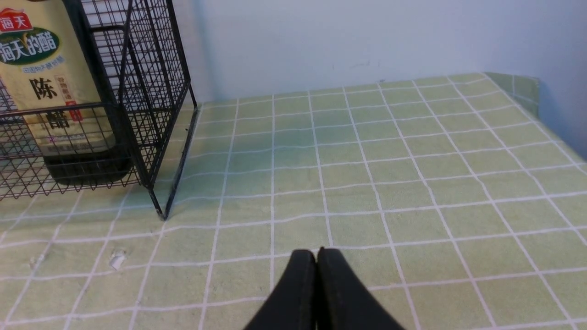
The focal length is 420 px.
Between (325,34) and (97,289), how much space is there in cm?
39.8

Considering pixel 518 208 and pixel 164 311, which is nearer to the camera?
pixel 164 311

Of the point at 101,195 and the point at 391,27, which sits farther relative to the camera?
the point at 391,27

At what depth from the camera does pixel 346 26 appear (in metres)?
0.540

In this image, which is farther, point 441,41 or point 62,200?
point 441,41

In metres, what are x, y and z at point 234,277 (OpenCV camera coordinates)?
(-0.052, 0.080, 0.316)

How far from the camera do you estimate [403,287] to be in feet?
0.967

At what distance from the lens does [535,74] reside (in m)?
0.595

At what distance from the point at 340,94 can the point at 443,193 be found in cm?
24.1

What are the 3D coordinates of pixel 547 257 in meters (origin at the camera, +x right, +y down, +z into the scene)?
(0.179, 0.062, 0.305)

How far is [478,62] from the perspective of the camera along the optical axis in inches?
22.84

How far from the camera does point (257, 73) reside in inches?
22.33

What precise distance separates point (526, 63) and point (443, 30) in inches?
5.35

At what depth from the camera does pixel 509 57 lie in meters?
0.579

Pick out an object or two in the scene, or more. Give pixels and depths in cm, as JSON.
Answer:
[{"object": "broader bottle", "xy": [50, 92], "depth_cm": 32.5}]

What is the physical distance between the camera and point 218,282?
0.314 m

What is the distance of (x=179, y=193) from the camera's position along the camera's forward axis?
411 millimetres

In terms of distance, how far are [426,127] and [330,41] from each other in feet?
0.577
